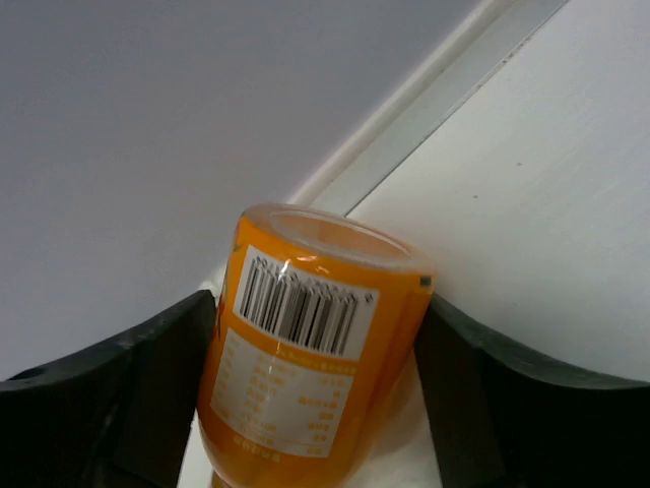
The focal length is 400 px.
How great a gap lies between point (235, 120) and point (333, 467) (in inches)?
5.47

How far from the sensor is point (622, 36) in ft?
0.433

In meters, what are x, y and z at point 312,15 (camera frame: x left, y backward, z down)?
(0.006, -0.155, -0.090)

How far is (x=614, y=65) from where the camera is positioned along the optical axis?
0.430 feet

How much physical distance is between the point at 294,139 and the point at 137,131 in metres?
0.071

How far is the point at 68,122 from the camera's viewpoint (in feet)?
0.474

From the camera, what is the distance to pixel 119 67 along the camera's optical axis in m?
0.139

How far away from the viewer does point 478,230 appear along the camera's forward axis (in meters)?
0.145

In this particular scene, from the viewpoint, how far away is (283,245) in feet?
0.313

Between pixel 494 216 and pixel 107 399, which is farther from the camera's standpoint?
pixel 494 216

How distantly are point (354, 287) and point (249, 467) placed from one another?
0.059 metres

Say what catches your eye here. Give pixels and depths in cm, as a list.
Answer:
- orange bottle (315,376): 10.0 cm

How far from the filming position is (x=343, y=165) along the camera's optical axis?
7.85 inches

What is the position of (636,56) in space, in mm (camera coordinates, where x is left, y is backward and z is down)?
(-100, -128, -61)

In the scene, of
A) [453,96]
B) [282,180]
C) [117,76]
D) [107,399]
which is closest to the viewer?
[107,399]

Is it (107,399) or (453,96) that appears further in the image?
(453,96)

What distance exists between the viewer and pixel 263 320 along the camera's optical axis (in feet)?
0.330

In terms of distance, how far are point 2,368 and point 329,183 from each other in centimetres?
21.3
